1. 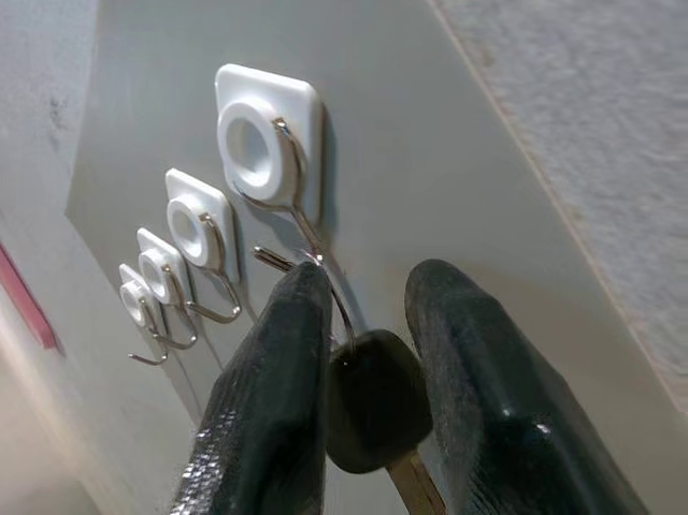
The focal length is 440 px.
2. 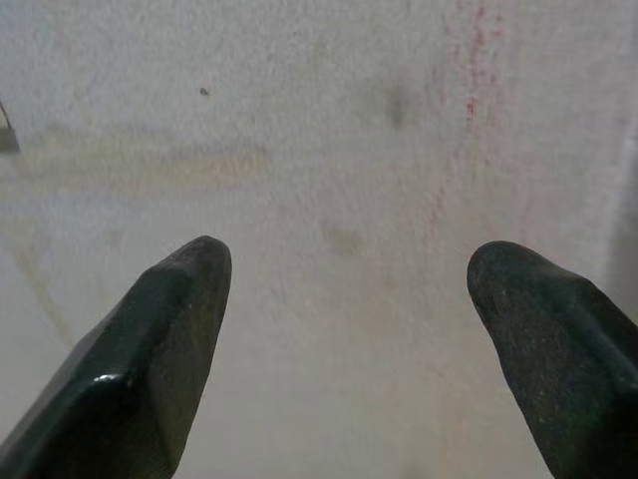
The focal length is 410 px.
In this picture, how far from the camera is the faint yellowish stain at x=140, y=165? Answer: 17.2 cm.
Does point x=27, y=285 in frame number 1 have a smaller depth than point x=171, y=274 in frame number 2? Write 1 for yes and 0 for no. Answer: 0
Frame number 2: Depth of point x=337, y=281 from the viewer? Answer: 18.1 cm.
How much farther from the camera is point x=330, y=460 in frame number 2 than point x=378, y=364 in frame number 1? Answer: 12.2 cm.
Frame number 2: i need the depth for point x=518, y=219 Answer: 15.2 cm.
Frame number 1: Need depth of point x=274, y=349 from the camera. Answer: 6.6 cm.
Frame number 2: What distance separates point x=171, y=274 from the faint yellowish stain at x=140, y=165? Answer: 11.6 cm.
